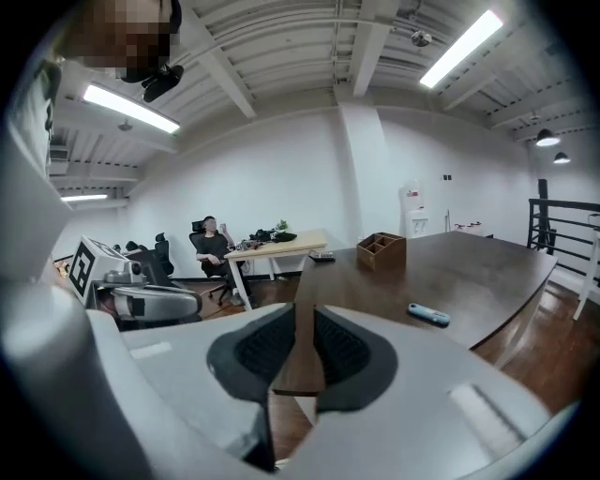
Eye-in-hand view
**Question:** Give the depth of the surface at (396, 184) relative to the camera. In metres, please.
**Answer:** Looks like 1.844 m.

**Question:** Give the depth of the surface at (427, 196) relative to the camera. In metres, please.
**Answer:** Looks like 1.799 m.

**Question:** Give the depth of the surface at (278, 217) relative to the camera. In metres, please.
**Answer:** Looks like 2.109 m.

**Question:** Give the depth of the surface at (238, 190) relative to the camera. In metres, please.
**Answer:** Looks like 2.065 m.

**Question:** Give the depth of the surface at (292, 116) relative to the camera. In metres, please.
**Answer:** Looks like 1.765 m.

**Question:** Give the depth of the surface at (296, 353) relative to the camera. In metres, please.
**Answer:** Looks like 0.246 m.

